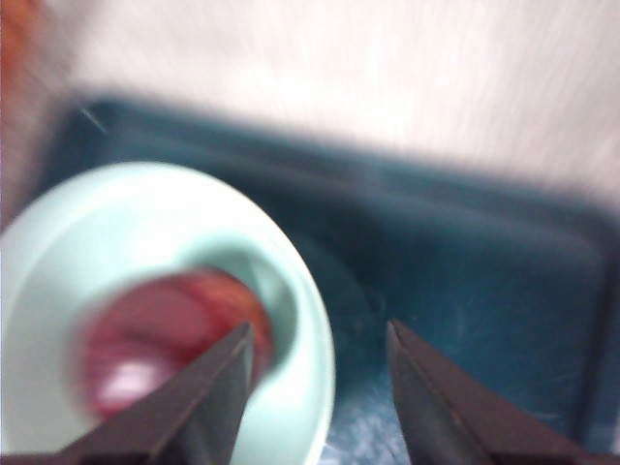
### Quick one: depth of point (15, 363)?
0.159 m

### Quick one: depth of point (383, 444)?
0.166 m

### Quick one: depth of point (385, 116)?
0.188 m

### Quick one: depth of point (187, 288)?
0.145 m

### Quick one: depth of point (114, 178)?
0.155 m

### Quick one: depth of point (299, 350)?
0.167 m

